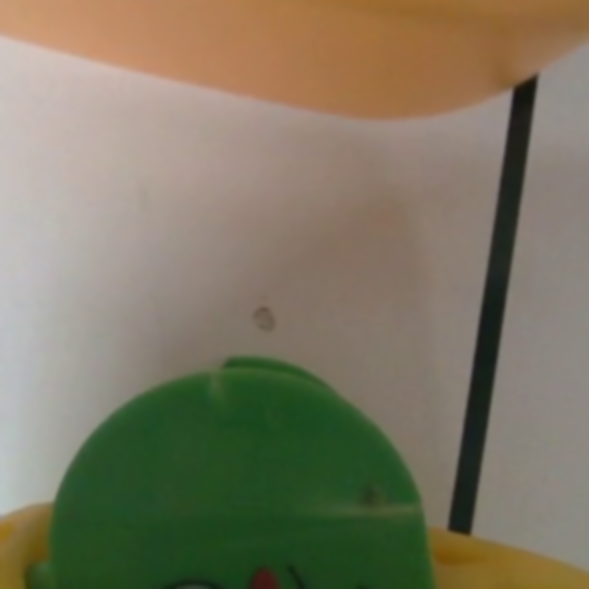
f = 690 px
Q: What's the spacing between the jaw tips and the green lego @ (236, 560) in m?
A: 0.029 m
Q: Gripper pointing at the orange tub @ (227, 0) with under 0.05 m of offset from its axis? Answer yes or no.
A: no
